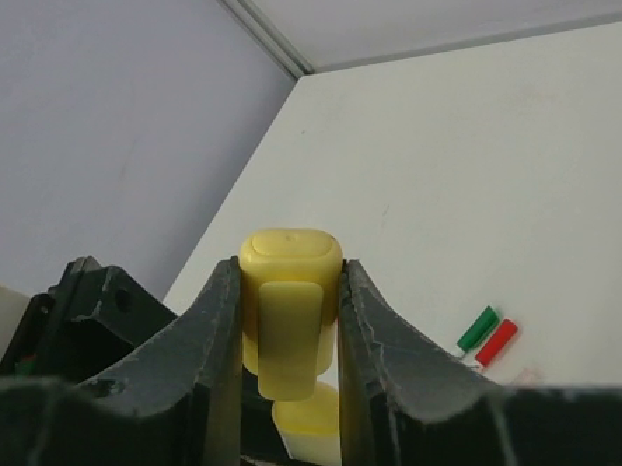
the yellow pen at <311, 419> vs the spot at pixel <482, 205> closest:
yellow pen at <311, 419>
depth to the yellow cap at <283, 328> (mm):
139
the spot at pixel <122, 346> distance from lens (mm):
180
the spot at pixel <48, 109> camera distance (mm):
768
closest to lens, the spot at pixel <122, 20> or the spot at pixel <594, 4>:
spot at pixel <594, 4>
farther one between the spot at pixel <388, 6> and the spot at pixel <352, 452>:
spot at pixel <388, 6>
